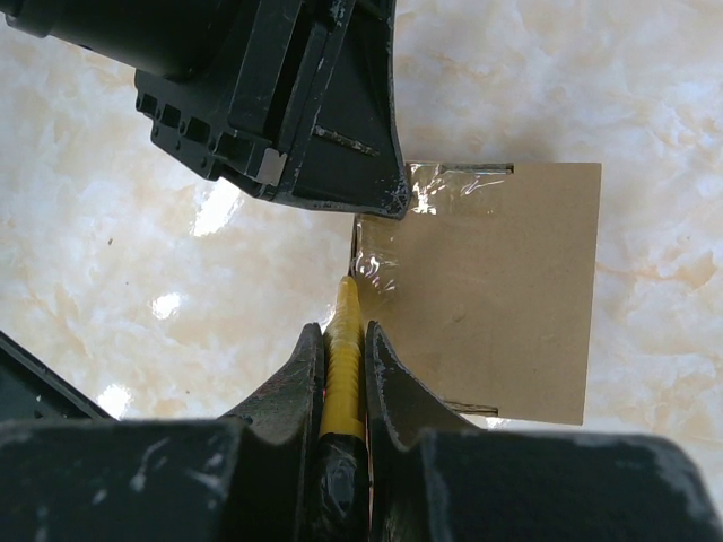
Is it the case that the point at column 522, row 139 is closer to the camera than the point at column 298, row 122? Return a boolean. False
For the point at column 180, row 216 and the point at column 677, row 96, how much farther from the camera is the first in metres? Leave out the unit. 0.050
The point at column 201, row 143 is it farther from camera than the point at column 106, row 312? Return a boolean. False
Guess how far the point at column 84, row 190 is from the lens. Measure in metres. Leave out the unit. 0.286
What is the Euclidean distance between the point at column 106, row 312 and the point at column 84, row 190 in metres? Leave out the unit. 0.081
